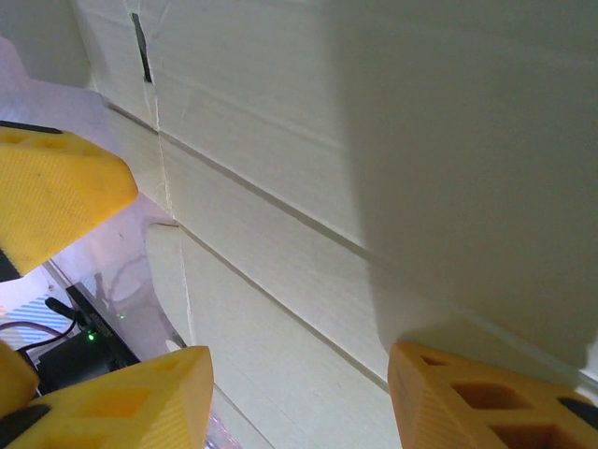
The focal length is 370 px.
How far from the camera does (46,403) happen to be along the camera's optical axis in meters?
0.065

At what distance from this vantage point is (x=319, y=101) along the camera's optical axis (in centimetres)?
7.6

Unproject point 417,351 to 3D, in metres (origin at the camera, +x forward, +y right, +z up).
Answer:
(0.083, 0.028, -0.028)

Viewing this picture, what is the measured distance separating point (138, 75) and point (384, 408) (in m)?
0.132

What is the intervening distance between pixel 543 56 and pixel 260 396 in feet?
0.548

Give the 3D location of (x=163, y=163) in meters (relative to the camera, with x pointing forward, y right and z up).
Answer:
(0.138, -0.049, 0.024)

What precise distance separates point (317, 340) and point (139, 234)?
12.4 cm

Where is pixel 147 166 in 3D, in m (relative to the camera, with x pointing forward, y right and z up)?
(0.151, -0.061, 0.024)

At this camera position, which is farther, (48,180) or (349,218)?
(48,180)

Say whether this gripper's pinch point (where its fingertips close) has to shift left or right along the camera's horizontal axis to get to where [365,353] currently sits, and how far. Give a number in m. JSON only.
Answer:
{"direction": "right", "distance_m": 0.018}

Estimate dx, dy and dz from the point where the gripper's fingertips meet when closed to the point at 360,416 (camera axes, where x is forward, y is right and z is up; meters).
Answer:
(0.024, 0.020, -0.026)

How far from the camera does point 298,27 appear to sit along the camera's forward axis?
0.072 meters

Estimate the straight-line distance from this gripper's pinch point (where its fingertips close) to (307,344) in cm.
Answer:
2.8

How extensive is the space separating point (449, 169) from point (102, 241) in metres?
0.258

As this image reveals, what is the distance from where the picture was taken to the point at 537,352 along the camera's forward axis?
0.066 m

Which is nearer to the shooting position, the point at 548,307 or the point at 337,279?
the point at 548,307

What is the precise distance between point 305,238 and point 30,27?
18.2 centimetres

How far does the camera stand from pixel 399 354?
0.276 feet

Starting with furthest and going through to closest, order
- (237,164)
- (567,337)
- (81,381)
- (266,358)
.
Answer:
(81,381) > (266,358) > (237,164) > (567,337)

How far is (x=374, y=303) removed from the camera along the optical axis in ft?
0.298

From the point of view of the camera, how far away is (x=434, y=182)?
0.066 meters

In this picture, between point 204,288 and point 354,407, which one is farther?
point 204,288

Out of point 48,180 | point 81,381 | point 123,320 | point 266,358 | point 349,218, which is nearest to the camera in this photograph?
point 349,218

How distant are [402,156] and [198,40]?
0.063m

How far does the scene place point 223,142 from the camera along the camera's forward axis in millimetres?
106

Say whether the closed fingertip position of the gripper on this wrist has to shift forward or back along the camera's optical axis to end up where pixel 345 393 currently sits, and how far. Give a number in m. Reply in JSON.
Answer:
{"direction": "forward", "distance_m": 0.025}

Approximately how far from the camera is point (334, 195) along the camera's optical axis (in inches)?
3.34
